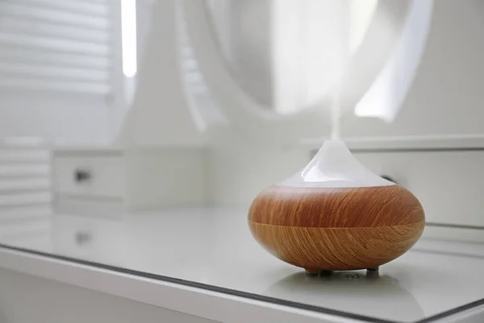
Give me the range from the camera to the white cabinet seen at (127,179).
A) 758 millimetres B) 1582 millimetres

B

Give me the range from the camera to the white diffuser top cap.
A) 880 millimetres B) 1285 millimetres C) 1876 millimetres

A

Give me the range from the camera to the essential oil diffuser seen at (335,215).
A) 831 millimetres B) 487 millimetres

A

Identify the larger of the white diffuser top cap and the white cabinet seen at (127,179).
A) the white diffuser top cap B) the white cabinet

B

